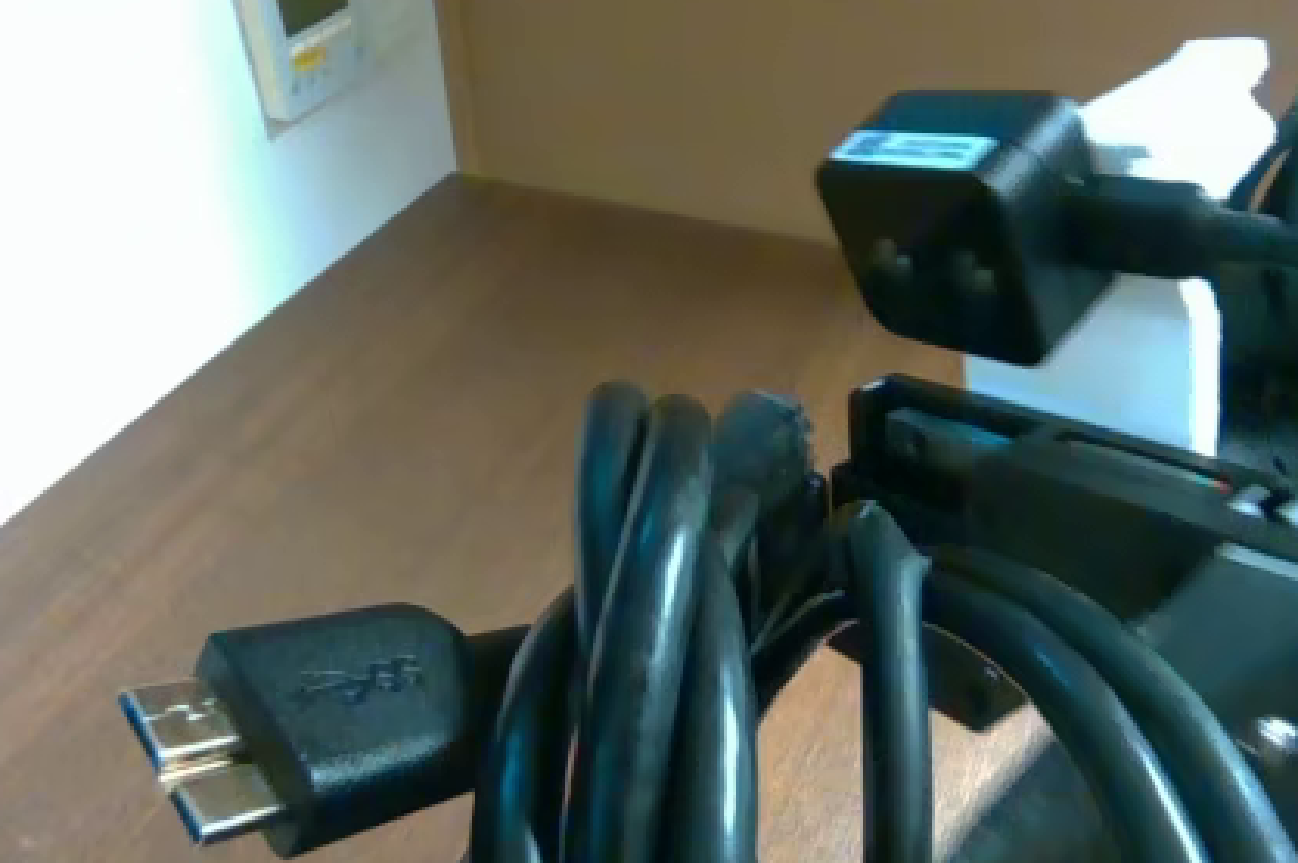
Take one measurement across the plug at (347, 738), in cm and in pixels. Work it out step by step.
Physical size ≈ 2.2 cm
Edge pixels: (304, 618), (378, 823)
Apparent size = √((378 - 304)² + (823 - 618)²) = 218 px
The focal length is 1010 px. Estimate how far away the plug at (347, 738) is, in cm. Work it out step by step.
Distance from the camera = focal length × physical size / apparent size = 1010 × 2.2 / 218 = 10.2 cm
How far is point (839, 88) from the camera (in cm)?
81.0
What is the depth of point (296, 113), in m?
0.774
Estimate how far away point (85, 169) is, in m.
0.633
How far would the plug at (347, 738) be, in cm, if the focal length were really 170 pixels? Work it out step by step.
Distance from the camera = focal length × physical size / apparent size = 170 × 2.2 / 218 = 1.7 cm
